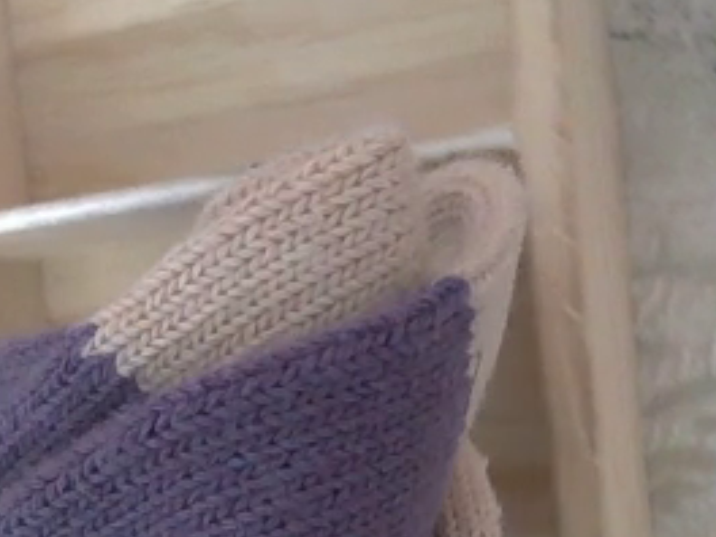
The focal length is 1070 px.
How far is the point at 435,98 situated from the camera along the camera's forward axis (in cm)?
18.6

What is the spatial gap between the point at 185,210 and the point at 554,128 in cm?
5.7

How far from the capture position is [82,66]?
0.690ft

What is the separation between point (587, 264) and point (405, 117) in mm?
61

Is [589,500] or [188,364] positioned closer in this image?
[188,364]

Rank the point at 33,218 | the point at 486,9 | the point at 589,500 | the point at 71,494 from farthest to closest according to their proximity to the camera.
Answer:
the point at 486,9 > the point at 33,218 > the point at 589,500 > the point at 71,494

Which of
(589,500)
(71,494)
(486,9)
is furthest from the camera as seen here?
(486,9)

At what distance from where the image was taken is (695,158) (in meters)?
0.173

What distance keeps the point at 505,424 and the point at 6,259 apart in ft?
0.323

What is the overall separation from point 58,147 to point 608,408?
124mm

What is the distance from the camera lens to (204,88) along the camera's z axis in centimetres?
20.1

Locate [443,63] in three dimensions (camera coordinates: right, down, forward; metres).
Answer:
(0.014, -0.034, 0.186)

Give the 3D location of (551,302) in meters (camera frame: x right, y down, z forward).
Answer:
(0.023, 0.004, 0.133)

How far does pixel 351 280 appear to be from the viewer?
8.6cm

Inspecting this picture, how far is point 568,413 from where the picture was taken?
0.131 meters

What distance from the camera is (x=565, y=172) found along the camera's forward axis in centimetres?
13.3

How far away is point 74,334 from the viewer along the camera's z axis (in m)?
0.086

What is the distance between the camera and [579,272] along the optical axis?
0.132 m

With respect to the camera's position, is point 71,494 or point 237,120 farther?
point 237,120

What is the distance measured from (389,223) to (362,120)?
104 mm

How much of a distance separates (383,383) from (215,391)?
0.012m

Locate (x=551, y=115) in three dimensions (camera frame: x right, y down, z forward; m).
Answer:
(0.023, -0.018, 0.133)

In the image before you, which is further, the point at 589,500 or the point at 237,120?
the point at 237,120
